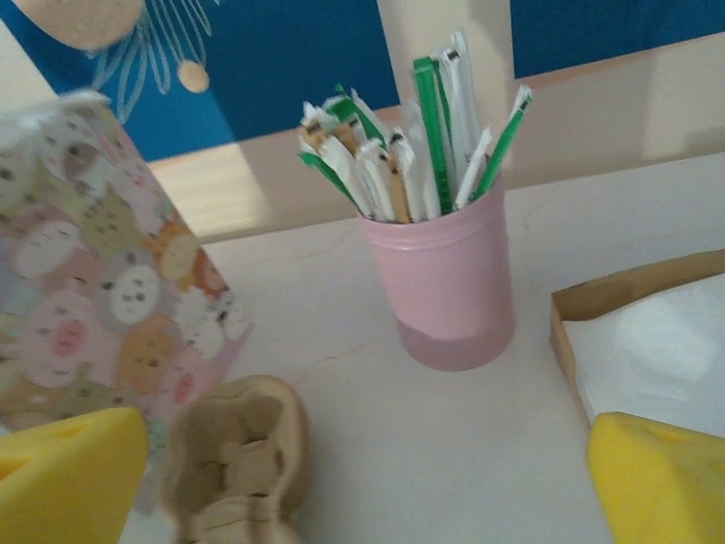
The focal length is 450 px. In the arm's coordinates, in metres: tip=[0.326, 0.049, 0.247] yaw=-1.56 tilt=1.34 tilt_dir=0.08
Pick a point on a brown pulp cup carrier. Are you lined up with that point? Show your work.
Brown pulp cup carrier: pixel (232, 465)
Going straight down, the gripper lands: below the picture
Gap right in the picture: about -0.166 m
Gap up in the picture: about 0.113 m
Picture right, in the arm's axes = (cos(yaw), sin(yaw)) = (cos(-1.56), sin(-1.56)) = (0.011, -1.000)
Picture up, in the arm's axes = (-sin(yaw), cos(yaw)) = (1.000, 0.011)
Move = gap right * picture right + gap up * picture up = -0.166 * (0.011, -1.000) + 0.113 * (1.000, 0.011) = (0.111, 0.167) m
New position = tip + move = (0.326, 0.049) + (0.111, 0.167) = (0.437, 0.216) m
Distance to move = sqrt(0.111^2 + 0.167^2) = 0.201 m
Lined up (within 0.02 m)? 0.201 >= 0.02, so no
